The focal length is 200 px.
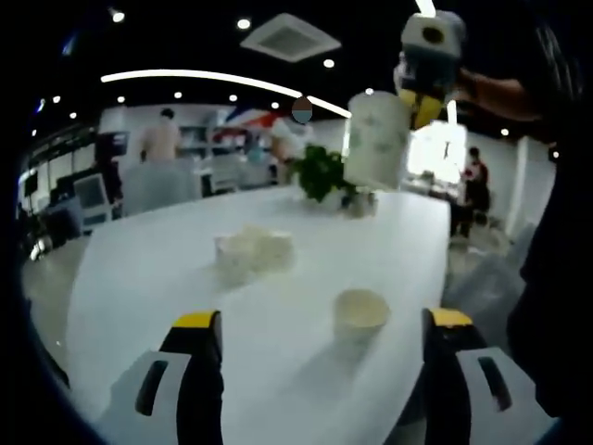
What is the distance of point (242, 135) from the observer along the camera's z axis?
15.126ft

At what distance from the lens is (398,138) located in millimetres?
156

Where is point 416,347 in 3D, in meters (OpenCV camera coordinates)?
(0.162, 0.194, 0.249)

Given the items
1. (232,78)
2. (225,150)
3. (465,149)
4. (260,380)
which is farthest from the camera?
(225,150)

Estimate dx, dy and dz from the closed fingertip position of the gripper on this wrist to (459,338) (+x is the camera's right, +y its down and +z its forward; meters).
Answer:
(0.062, -0.004, -0.068)

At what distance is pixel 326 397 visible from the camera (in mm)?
177

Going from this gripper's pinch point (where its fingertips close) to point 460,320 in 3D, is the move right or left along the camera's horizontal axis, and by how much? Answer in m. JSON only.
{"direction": "right", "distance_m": 0.072}

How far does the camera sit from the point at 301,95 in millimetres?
3851

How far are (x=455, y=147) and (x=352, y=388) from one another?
5.300 m

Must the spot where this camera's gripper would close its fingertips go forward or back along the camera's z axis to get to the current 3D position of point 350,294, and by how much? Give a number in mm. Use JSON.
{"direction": "forward", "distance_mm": 121}

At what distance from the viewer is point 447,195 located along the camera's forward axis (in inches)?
105.16

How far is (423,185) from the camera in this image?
291.8 cm

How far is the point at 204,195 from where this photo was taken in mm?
2588

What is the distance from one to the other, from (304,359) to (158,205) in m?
1.078

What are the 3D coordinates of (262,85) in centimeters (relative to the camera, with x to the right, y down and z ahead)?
(-112.4, -292.9, 317.9)

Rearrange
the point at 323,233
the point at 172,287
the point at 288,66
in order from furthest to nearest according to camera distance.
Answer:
the point at 288,66
the point at 323,233
the point at 172,287

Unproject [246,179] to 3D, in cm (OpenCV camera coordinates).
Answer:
(-109.8, -75.1, 284.4)

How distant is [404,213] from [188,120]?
512.3 centimetres

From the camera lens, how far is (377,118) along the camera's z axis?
0.495ft

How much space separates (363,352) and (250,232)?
34.0 cm

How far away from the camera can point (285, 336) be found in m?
0.272

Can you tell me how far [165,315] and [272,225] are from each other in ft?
1.632

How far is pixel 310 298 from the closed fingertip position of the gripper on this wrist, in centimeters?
25.3

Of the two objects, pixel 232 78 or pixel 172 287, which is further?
pixel 232 78

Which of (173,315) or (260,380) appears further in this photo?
(173,315)

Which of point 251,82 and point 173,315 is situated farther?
point 251,82

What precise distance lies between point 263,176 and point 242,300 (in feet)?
9.745
